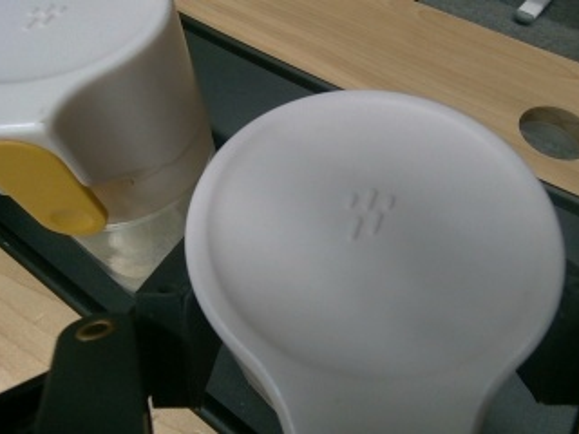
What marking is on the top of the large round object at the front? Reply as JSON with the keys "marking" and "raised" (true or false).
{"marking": "cluster of short slanted dashes", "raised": true}

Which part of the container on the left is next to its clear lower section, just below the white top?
A yellow tab is on the side of the left container, just below its white top and next to the clear section.

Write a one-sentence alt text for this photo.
Two containers with white tops, one with a yellow tab, are seen from above near black gripper parts and a light wood surface.

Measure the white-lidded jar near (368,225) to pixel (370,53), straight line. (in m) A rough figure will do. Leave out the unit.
0.28

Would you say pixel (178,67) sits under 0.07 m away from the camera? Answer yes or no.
no

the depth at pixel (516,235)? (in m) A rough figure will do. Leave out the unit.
0.06

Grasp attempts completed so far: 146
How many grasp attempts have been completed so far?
146 grasp attempts

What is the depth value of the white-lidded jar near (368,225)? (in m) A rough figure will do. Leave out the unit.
0.07

